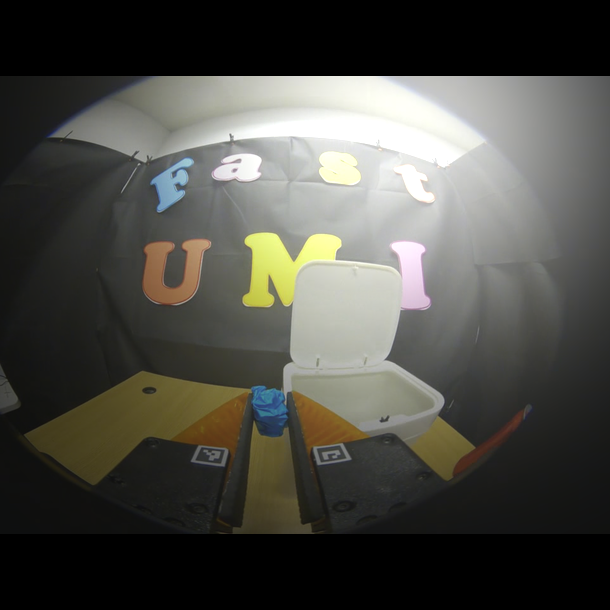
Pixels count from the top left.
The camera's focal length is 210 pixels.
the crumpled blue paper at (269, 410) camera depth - 11.4 cm
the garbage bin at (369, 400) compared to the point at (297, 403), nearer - The point at (297, 403)
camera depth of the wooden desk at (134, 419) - 29.0 cm
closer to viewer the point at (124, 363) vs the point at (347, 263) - The point at (347, 263)
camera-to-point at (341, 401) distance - 32.7 cm
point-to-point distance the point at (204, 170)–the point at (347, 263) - 88.1 cm
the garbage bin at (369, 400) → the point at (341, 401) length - 5.9 cm
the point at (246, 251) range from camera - 68.1 cm
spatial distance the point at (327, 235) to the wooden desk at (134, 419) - 90.7 cm
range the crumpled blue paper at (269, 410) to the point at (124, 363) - 88.9 cm
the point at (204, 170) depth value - 64.7 cm
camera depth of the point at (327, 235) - 71.8 cm
